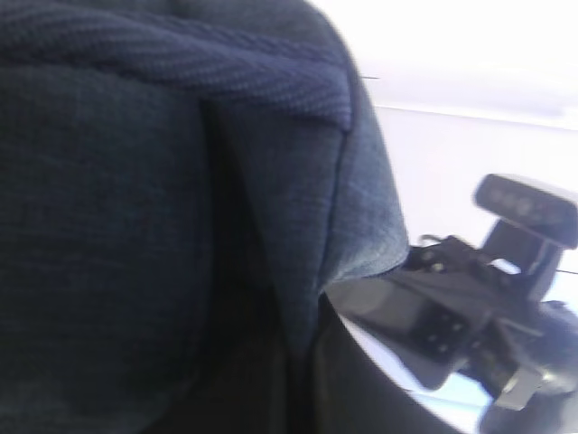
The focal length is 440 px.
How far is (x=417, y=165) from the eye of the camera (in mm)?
947

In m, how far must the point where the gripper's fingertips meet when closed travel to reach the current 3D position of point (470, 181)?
0.90

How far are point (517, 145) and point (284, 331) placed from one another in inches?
38.05

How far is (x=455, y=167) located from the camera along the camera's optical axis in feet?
3.07

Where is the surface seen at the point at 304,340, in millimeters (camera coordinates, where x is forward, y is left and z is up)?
(93, -3, -29)

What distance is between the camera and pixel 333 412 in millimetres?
65

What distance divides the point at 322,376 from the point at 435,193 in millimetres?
920

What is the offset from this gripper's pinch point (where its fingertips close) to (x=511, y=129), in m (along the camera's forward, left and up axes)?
(0.802, -0.456, 0.181)

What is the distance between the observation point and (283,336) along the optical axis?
3.54 inches

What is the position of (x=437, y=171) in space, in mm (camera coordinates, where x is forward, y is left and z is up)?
(942, -314, 65)

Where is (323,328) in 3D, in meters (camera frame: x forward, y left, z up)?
(0.093, -0.007, -0.026)

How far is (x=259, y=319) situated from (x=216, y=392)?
24 mm

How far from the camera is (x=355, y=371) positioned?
0.256 ft

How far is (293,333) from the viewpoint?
89 mm

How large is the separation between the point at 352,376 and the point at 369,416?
0.01 meters

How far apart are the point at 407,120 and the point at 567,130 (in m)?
0.32

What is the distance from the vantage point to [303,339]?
0.294ft

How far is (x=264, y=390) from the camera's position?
0.07 meters

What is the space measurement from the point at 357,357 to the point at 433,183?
91.2cm

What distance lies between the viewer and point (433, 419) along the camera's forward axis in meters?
0.06
